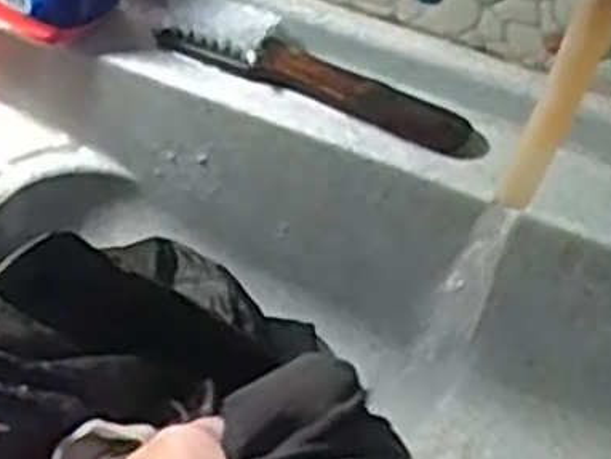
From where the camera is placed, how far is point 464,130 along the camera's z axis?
63.2 cm

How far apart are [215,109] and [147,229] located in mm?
111

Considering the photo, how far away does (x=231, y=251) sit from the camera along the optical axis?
2.363 feet

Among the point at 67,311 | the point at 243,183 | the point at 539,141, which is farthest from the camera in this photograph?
the point at 243,183

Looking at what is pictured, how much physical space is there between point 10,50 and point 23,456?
26.9 cm

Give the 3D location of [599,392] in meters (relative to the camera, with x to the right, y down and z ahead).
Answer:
(0.170, 0.094, 0.648)

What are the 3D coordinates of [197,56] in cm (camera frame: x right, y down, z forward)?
(-6.5, -10.5, 66.7)

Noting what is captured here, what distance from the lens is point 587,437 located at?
0.669 meters

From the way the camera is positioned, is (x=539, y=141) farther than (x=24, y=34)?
No

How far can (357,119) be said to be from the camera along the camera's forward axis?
2.129 feet

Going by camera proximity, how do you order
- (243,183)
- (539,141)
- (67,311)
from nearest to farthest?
(539,141)
(67,311)
(243,183)

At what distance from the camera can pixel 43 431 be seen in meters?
0.567

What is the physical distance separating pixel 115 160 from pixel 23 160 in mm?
58

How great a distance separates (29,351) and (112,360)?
1.89 inches

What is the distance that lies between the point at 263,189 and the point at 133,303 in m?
0.107

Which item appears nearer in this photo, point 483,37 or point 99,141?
point 483,37

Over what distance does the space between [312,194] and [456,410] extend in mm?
162

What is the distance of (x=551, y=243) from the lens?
60.3cm

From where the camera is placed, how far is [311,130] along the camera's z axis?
2.096 ft

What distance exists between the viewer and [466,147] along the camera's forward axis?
626mm

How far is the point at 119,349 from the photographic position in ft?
2.023

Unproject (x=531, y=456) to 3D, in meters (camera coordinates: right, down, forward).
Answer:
(0.138, 0.139, 0.686)

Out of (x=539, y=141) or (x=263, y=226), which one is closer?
(x=539, y=141)
